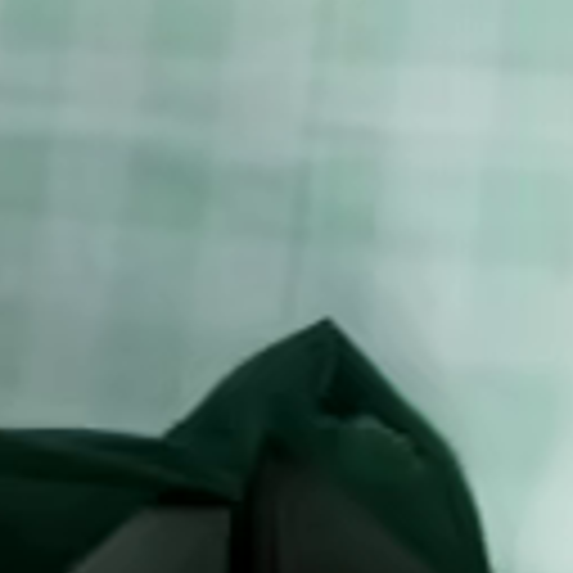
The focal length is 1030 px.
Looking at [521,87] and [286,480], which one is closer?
[286,480]

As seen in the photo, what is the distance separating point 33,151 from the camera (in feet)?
1.612

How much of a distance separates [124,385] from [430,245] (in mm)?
151

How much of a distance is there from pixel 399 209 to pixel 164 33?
0.142 m

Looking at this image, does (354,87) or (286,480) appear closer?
(286,480)

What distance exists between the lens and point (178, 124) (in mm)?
476

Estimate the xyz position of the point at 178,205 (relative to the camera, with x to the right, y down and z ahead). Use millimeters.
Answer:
(-50, -37, 472)

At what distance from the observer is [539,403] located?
417mm

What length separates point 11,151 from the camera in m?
0.495

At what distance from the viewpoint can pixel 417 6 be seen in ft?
1.484

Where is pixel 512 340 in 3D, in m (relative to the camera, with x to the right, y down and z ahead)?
(0.091, 0.022, 0.423)

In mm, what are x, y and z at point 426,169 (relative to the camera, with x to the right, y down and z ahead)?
(59, -50, 441)

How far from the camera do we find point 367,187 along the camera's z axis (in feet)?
1.468

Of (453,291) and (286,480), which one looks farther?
(453,291)

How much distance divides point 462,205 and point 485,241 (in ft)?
0.059

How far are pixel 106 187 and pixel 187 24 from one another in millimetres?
85

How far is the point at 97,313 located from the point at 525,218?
0.195 m

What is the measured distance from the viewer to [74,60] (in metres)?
0.492

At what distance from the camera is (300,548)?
0.145 metres

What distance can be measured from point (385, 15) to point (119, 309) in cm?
17.8

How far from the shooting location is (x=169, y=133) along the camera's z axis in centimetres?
47.7
